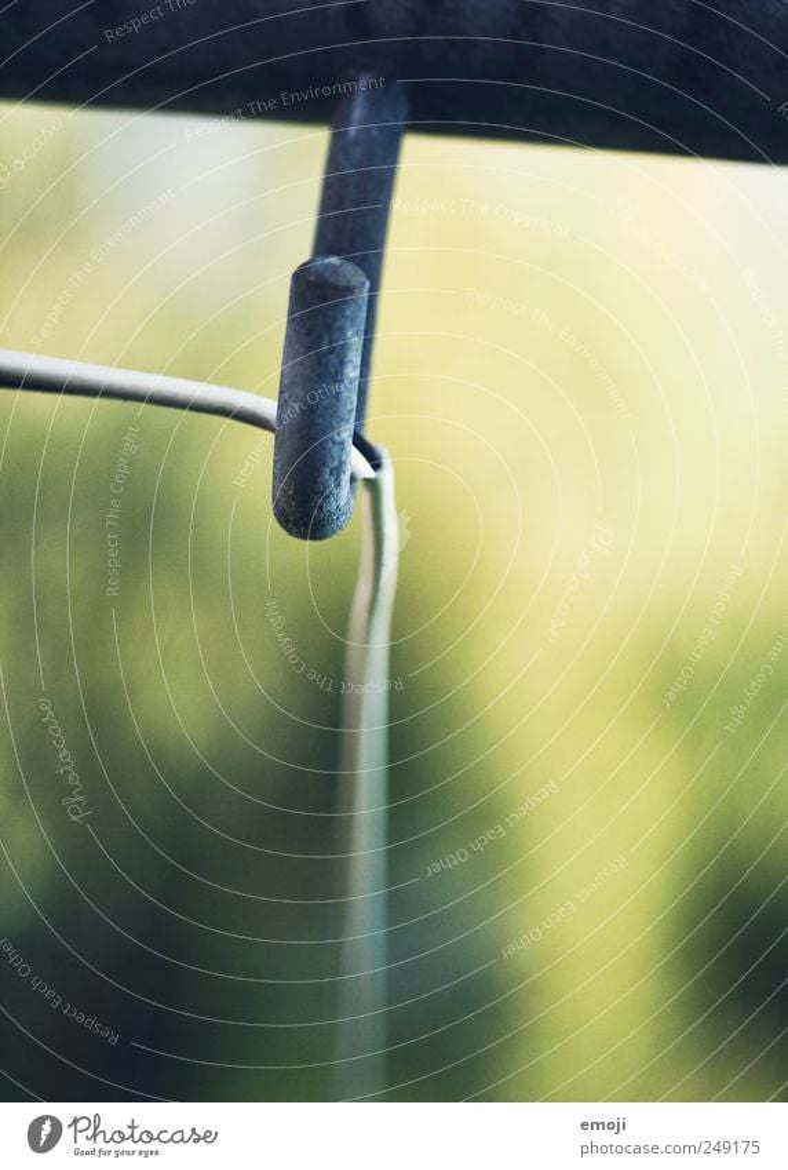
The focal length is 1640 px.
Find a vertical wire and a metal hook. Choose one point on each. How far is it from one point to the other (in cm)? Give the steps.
Vertical wire: pixel (365, 798), depth ≈ 19.4 cm
Metal hook: pixel (335, 317), depth ≈ 13.6 cm
Difference in the image plane ≈ 4.8 cm
Depth difference = 19.4 − 13.6 = 5.8 cm
Distance = √(difference in the image plane² + depth difference²) = √(4.8² + 5.8²) = 7.5 cm
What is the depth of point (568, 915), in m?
0.190
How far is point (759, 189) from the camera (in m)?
0.189
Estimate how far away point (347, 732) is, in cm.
19.2
